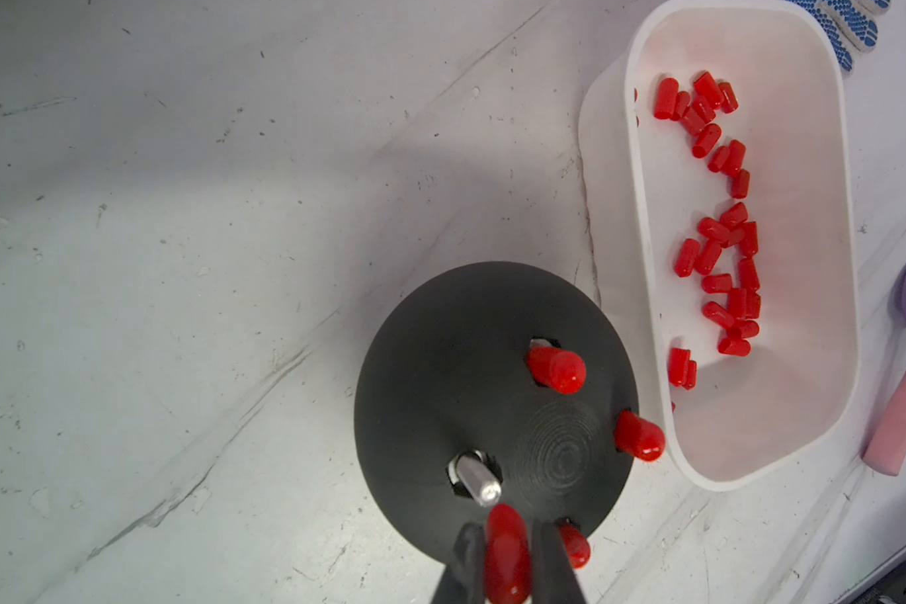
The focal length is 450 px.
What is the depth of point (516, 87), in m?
0.257
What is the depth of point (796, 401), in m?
0.301
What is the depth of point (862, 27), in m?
0.371
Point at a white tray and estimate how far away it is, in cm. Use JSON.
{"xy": [769, 399], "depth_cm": 30.9}
